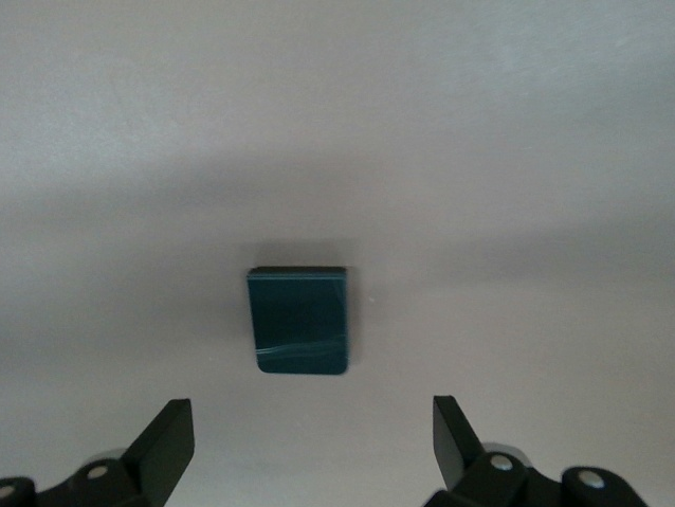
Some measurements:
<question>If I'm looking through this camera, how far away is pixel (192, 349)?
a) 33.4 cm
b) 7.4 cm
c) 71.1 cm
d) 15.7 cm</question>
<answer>a</answer>
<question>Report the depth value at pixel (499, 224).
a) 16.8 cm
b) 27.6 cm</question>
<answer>b</answer>
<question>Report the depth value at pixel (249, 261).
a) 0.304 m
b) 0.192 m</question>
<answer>a</answer>
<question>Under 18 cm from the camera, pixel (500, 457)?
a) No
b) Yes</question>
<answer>b</answer>
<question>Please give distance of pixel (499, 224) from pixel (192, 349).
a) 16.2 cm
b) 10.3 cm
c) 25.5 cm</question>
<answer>c</answer>
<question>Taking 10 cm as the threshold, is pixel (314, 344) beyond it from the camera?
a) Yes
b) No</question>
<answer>a</answer>
